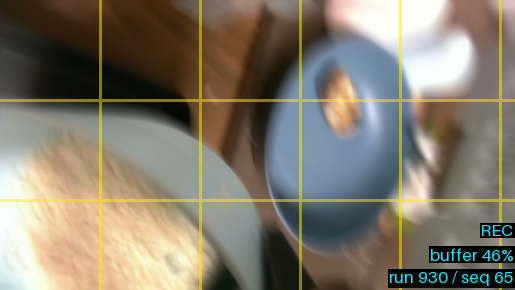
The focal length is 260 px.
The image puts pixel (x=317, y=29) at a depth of 261 millimeters.
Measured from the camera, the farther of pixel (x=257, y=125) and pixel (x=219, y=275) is pixel (x=257, y=125).
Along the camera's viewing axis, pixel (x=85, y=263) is 100 millimeters out.
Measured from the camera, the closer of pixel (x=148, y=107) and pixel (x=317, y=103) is pixel (x=148, y=107).
